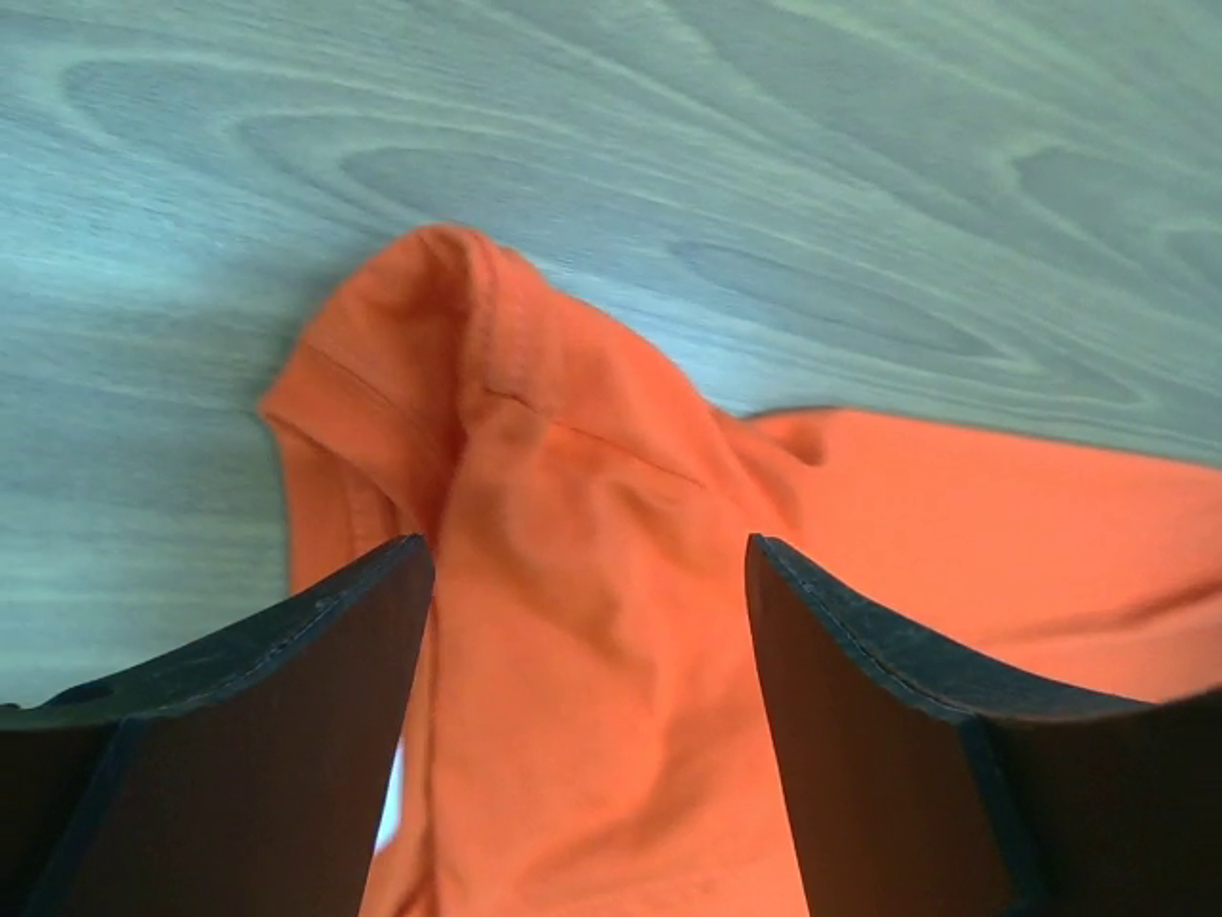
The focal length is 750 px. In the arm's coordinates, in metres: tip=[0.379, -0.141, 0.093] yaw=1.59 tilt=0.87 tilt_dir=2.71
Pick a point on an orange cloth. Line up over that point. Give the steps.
Orange cloth: pixel (461, 402)
Going straight down, the gripper lands at: (508, 512)
Offset right in the image ≈ -0.010 m
Offset up in the image ≈ 0.028 m
Image right, in the arm's axes = (cos(yaw), sin(yaw)) = (cos(1.59), sin(1.59)) = (-0.019, 1.000)
Image up, in the arm's axes = (-sin(yaw), cos(yaw)) = (-1.000, -0.019)
Move = offset right · image right + offset up · image up = -0.010 · (-0.019, 1.000) + 0.028 · (-1.000, -0.019) = (-0.028, -0.011) m
Target = tip + move = (0.379, -0.141) + (-0.028, -0.011) = (0.351, -0.152) m
Distance to move = √((-0.028)² + (-0.011)²) = 0.030 m
Lined up before the move (within 0.02 m)? 0.030 ≥ 0.02, so no
